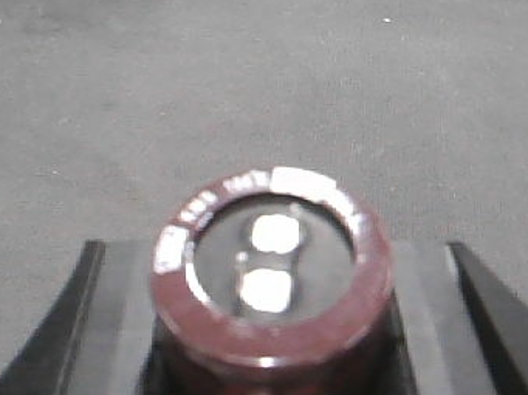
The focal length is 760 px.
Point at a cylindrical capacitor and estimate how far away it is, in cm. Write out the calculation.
Pixel: (271, 265)
Edges: (161, 326), (384, 326)
Size in the image = 384 - 161 = 223 px
Physical size ≈ 2.7 cm
Distance from the camera = focal length * physical size / size in the image = 760 * 2.7 / 223 = 9.2 cm
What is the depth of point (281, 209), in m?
0.107
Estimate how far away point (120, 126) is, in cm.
62.9
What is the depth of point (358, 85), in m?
0.670
